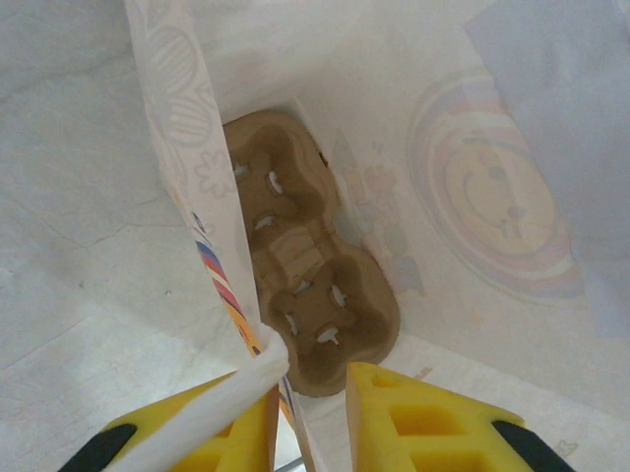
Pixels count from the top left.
Moving straight along its axis, the tool tip reaches the level of the brown cup carrier at 327,299 after 20.5 centimetres.
The brown cup carrier at 327,299 lies to the gripper's right.
